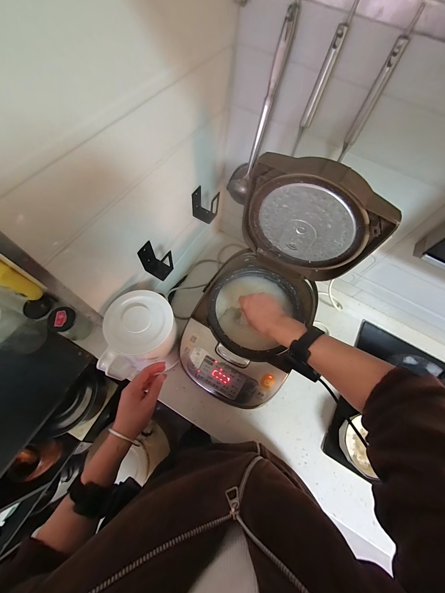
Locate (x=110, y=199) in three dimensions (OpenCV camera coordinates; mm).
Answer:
(-169, -146, 339)

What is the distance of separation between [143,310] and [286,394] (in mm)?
450

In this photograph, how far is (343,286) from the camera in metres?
0.752

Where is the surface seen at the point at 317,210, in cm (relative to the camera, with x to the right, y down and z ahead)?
(17.2, -15.7, 40.9)

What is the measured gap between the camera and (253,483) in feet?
0.842

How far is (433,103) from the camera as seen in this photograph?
1.135ft

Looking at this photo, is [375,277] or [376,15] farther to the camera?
[375,277]

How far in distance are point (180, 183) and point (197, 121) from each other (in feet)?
0.368

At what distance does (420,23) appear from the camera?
0.298m

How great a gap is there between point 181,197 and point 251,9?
12.21 inches

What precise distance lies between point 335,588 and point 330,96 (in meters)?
0.622

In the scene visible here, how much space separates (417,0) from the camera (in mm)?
287

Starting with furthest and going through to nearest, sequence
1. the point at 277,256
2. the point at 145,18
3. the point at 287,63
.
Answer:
the point at 277,256, the point at 287,63, the point at 145,18

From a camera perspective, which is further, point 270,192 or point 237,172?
point 237,172

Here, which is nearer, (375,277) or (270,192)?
(270,192)

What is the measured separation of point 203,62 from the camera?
35.5 centimetres

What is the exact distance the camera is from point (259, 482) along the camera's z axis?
0.858ft

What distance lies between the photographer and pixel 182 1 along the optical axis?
0.934ft

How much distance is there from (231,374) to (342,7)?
610 millimetres

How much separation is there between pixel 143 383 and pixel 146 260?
0.830 ft

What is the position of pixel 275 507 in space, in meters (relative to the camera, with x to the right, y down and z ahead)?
(0.054, 0.214, 0.228)

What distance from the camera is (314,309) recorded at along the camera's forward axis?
56.1 centimetres

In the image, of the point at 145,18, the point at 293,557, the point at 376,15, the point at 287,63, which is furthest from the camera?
the point at 287,63
